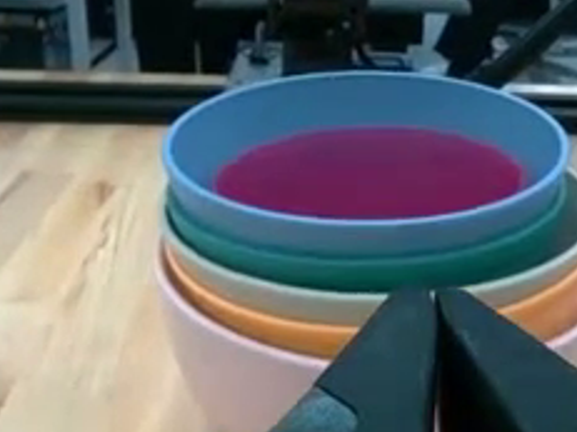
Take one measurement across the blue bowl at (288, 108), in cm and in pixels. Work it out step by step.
Physical span ≈ 14.5 cm
Edges: (166, 164), (565, 164)
Apparent span = 565 − 166 = 399 px
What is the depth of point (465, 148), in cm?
34.9
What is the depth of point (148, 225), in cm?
55.1
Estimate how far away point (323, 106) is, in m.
0.365
